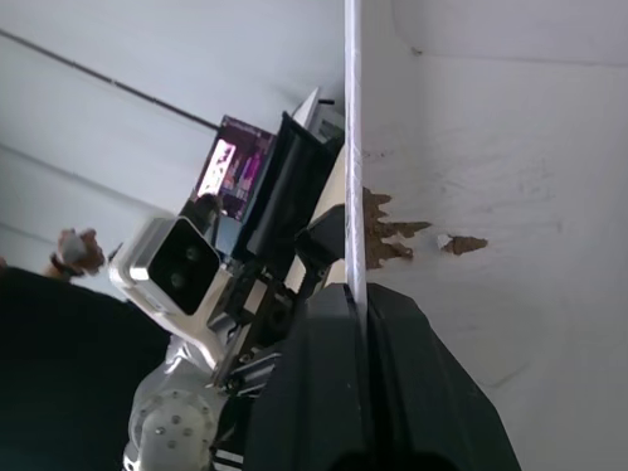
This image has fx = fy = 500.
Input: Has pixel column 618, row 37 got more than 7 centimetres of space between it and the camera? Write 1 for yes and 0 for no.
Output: 1
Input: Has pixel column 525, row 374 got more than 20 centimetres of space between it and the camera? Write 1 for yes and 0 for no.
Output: 0
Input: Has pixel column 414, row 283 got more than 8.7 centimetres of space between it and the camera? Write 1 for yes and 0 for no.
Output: 1
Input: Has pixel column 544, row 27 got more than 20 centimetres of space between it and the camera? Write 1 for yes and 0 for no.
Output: 0
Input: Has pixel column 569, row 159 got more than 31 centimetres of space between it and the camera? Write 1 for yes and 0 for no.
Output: 0
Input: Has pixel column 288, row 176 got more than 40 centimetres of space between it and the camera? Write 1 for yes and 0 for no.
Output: 1
